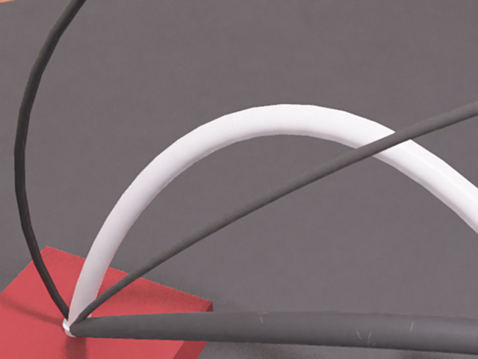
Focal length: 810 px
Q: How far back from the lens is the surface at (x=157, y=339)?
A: 12.0 inches
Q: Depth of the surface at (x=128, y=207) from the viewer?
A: 14.1 inches
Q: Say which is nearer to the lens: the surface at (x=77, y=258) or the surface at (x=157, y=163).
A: the surface at (x=157, y=163)
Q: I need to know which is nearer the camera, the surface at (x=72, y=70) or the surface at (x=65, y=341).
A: the surface at (x=65, y=341)
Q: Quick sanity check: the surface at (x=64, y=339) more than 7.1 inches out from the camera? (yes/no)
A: yes
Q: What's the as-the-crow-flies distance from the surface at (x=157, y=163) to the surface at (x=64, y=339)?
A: 6.1 inches
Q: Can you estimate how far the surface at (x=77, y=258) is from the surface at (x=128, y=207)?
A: 5.9 inches
